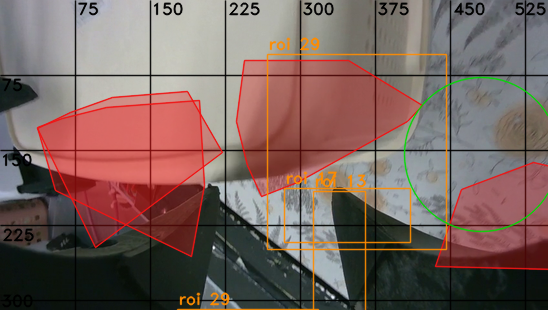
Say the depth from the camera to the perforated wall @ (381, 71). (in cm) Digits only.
15.1

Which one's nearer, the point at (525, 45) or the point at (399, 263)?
point at (399, 263)

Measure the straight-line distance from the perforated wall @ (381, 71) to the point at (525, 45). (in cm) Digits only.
15.2

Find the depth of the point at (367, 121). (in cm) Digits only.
15.3

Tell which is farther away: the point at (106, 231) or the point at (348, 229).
point at (106, 231)

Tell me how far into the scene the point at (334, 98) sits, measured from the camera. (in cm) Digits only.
11.0

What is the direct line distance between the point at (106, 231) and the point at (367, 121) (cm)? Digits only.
61.6

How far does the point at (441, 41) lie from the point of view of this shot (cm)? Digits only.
23.9

